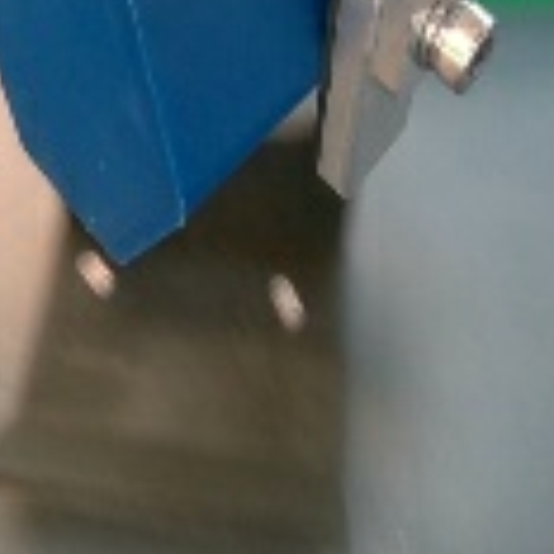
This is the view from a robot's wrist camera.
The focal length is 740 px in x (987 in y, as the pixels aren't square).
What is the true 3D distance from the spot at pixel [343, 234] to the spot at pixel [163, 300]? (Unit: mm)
about 74 mm
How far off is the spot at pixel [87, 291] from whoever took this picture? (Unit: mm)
about 290 mm
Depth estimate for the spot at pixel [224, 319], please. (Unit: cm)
about 29 cm
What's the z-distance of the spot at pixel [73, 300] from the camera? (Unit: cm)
about 29 cm
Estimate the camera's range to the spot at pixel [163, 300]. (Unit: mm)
about 290 mm
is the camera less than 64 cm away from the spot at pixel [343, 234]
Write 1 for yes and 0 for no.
1
